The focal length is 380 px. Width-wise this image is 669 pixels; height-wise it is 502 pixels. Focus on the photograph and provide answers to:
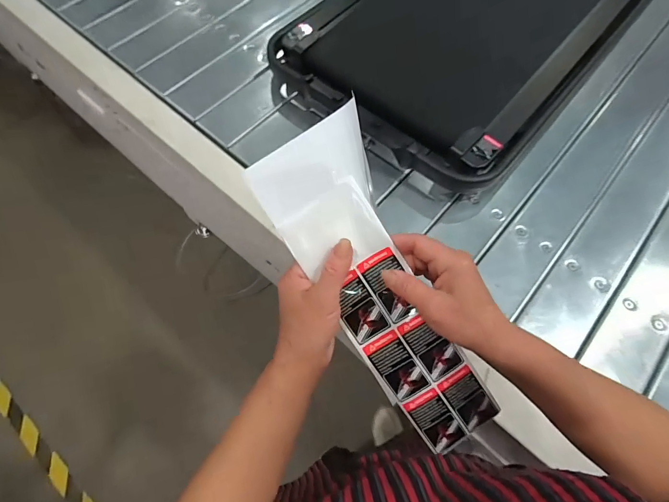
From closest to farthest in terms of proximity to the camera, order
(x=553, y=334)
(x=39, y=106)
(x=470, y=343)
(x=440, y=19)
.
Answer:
(x=470, y=343) < (x=553, y=334) < (x=440, y=19) < (x=39, y=106)

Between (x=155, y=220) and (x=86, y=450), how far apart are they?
138.4 cm

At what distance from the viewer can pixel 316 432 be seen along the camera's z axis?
116.2cm

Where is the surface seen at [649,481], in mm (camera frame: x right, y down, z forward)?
(228, 167, 274)

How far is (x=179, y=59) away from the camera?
0.871 m

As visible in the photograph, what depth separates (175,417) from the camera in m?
1.353

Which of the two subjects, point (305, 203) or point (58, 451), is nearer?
point (305, 203)

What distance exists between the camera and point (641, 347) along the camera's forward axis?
1.972ft

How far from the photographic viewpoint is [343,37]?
1.115m

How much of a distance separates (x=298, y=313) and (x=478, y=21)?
1002mm

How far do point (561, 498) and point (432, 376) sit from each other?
0.134 metres

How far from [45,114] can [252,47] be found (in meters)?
1.537

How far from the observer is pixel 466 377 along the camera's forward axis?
34.9cm

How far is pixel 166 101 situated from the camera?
2.630ft

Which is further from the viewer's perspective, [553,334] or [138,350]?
[138,350]

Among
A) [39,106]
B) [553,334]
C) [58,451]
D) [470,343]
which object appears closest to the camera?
[470,343]

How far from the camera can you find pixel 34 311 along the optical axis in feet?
4.836

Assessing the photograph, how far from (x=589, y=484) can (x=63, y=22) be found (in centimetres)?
125.9

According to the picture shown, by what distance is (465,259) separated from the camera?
0.303 metres

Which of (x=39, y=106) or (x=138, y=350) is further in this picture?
(x=39, y=106)

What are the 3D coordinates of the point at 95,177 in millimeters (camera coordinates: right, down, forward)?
(-1295, -396, 2051)

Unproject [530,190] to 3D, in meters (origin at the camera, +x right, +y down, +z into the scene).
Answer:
(0.377, -0.117, 0.728)

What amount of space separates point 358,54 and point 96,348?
132.1cm
